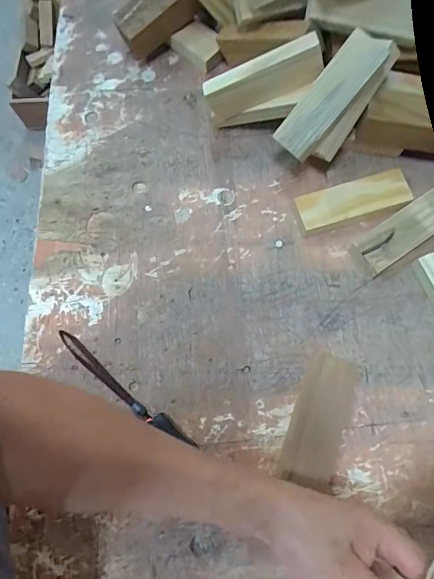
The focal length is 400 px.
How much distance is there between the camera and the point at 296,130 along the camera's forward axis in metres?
0.424

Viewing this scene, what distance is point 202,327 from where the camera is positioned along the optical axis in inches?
16.97

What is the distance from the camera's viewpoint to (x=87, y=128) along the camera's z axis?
1.645 ft

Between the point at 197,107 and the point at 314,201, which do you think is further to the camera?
the point at 197,107

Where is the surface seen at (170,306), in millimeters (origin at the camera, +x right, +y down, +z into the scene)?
(-51, 18, 438)

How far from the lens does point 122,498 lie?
28.3 centimetres

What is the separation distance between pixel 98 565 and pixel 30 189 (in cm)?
121.1

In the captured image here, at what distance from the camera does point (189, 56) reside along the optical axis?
52.6cm

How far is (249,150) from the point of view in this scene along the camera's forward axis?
49.0cm

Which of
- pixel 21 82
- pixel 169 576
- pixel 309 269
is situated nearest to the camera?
pixel 169 576

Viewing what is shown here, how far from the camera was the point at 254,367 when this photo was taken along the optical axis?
1.368 ft

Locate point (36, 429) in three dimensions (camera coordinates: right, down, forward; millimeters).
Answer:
(-118, 91, 261)

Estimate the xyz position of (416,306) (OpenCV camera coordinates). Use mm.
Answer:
(214, 18, 431)

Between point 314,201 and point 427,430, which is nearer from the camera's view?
point 427,430

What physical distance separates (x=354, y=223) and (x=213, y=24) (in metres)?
0.350

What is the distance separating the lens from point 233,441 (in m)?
0.399

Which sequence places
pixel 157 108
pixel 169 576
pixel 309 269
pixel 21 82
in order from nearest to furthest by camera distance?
pixel 169 576 < pixel 309 269 < pixel 157 108 < pixel 21 82

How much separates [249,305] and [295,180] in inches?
6.36

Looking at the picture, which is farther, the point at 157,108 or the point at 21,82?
the point at 21,82

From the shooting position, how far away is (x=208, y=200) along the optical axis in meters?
0.473

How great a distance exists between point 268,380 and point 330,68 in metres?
0.324

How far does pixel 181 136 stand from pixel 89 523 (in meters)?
0.432

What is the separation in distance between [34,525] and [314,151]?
0.471 meters
